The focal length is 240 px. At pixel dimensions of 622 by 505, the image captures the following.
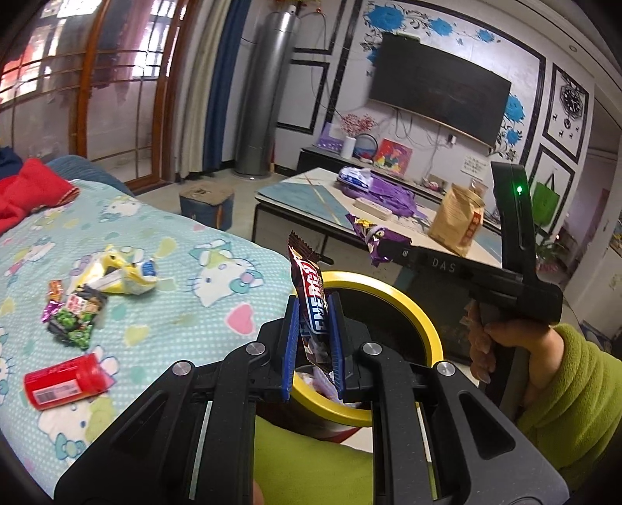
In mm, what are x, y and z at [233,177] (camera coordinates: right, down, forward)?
(-765, -695, 2228)

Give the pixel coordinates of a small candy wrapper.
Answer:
(55, 289)

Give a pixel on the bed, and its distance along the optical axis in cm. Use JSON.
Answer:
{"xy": [175, 253], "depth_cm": 28.6}

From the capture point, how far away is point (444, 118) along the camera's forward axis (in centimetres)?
162.6

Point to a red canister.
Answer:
[64, 383]

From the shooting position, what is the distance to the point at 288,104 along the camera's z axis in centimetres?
217.5

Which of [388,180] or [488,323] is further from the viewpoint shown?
[388,180]

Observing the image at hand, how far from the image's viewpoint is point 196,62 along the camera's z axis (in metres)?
1.346

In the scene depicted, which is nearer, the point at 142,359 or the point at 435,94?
the point at 142,359

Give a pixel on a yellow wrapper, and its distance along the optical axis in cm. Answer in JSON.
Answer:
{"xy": [121, 272], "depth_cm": 19.7}

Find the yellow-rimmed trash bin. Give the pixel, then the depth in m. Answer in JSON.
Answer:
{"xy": [422, 323], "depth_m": 0.361}

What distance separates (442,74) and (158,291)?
2377 mm

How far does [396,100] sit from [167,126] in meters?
2.025

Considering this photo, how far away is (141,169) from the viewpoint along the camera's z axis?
164.3cm

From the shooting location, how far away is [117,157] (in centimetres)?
135.4

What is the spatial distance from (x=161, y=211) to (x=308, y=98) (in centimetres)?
225.1

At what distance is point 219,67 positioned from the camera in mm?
1479

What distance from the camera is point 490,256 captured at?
3.049 ft

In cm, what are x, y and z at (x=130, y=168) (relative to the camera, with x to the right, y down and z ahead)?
(-153.6, -67.7, 152.4)

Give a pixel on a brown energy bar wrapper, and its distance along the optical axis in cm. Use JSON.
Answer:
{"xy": [309, 288], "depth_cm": 12.3}

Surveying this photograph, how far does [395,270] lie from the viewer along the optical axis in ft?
2.598

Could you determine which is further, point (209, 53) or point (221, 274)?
point (209, 53)

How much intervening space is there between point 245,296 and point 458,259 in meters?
0.208
